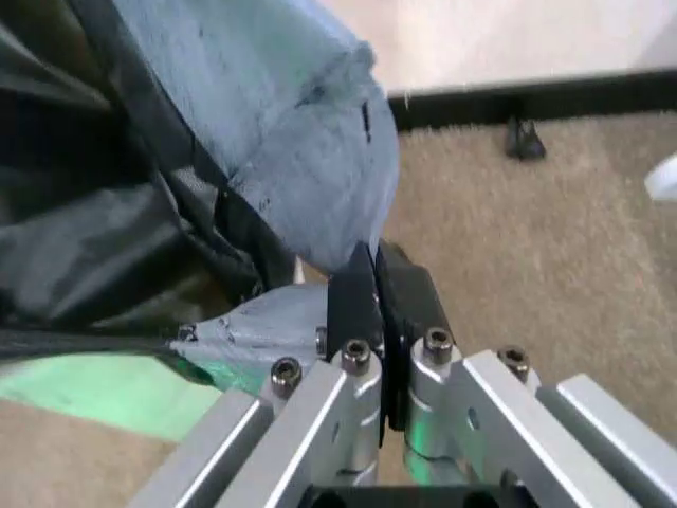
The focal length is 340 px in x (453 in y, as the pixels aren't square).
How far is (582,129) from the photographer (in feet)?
1.58

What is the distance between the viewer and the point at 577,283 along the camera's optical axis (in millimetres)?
400

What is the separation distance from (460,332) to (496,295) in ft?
0.19

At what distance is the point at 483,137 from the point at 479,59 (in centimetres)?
8.8

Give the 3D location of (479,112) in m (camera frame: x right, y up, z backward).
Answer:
(0.210, 0.157, -0.494)

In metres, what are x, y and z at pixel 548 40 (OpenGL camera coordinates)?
(0.268, 0.203, -0.424)

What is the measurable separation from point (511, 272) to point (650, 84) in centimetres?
28.5

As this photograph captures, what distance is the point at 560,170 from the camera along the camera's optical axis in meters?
0.46

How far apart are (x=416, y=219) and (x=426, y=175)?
0.06 m

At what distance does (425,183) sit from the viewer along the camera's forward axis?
48.4cm

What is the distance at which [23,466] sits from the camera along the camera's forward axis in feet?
1.25

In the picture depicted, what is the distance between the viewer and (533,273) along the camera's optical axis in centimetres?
41.4

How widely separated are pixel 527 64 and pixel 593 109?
0.12m

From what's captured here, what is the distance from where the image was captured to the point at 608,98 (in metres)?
0.47

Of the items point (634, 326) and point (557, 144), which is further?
point (557, 144)

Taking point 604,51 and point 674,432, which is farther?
point 604,51

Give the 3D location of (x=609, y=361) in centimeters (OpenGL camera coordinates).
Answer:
(29.5, -8.4, -36.2)

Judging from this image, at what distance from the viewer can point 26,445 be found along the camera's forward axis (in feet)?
1.28

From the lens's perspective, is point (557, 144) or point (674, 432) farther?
point (557, 144)

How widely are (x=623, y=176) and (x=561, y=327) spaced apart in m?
0.20

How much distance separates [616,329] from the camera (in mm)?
373
